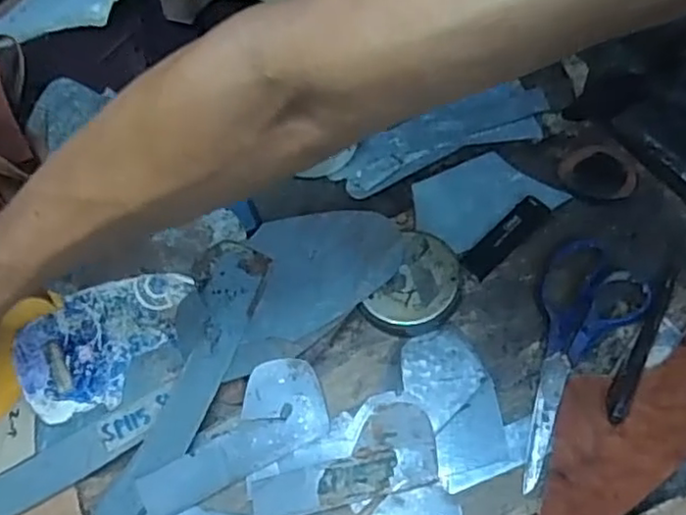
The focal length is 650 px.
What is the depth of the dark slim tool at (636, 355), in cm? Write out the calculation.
Edges: (669, 266), (610, 422)
Physical span parallel to the image plane ≈ 11.3 cm
Span in the image = √((669 - 610)² + (422 - 266)²) = 167 px
Depth = focal length · physical span / span in the image = 650 · 11.3 / 167 = 44.0 cm
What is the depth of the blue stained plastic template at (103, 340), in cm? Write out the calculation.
Edges: (16, 336), (194, 287)
Physical span parallel to the image plane ≈ 14.1 cm
Span in the image = √((194 - 16)² + (336 - 287)²) = 185 px
Depth = focal length · physical span / span in the image = 650 · 14.1 / 185 = 49.5 cm
